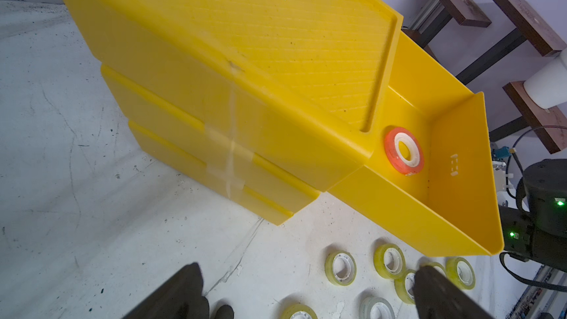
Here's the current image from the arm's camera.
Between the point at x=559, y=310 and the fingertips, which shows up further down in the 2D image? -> The point at x=559, y=310.
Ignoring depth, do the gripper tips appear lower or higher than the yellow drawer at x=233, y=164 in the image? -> Lower.
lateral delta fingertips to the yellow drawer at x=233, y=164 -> Left by 2.8 inches.
